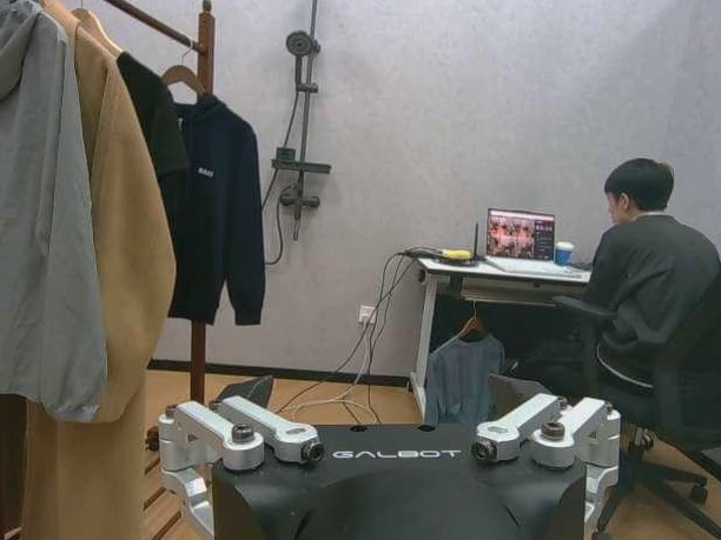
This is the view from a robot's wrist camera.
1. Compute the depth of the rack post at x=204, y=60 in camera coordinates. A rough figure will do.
Depth: 5 ft.
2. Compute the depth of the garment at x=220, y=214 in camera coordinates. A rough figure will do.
Depth: 5 ft.
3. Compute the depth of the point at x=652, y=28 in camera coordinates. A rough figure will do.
Depth: 7 ft.
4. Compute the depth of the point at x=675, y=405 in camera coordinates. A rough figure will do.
Depth: 4 ft.
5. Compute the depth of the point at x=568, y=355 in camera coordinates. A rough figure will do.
Depth: 6 ft.
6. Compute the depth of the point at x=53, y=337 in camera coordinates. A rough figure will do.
Depth: 2 ft.
